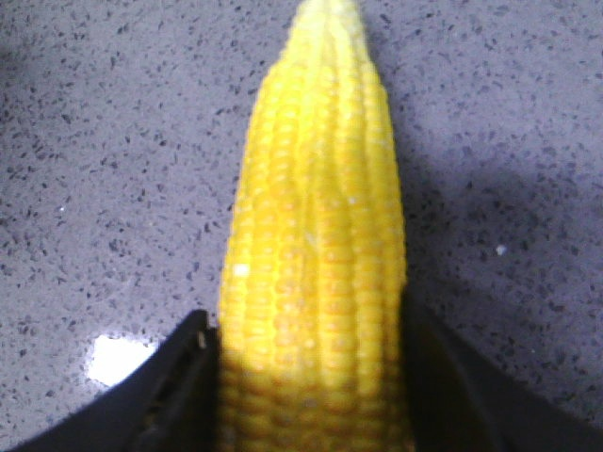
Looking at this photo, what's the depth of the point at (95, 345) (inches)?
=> 6.0 inches
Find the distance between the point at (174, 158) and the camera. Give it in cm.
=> 16.3 centimeters
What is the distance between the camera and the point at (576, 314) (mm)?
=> 139 millimeters
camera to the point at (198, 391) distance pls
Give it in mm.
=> 93 millimeters
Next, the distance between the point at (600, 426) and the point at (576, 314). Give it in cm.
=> 3.1 centimeters
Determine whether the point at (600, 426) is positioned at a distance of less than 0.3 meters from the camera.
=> yes
